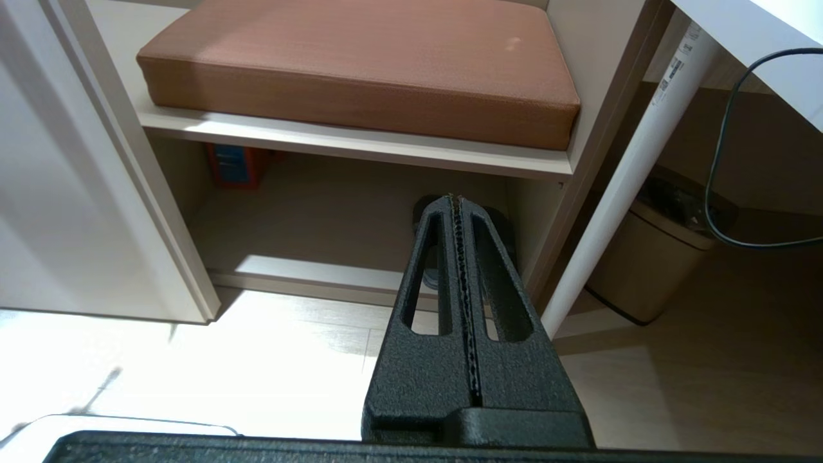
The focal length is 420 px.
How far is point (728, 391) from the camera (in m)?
0.882
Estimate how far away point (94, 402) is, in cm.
76.5
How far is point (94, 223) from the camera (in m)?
0.684
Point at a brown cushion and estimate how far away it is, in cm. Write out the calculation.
Position in the image: (361, 58)
Opposite edges: (158, 34), (572, 80)
Size in the image = √((572 - 158)² + (80 - 34)²) = 417 px
Actual size ≈ 67.8 cm
Depth = focal length × actual size / size in the image = 420 × 67.8 / 417 = 68.3 cm
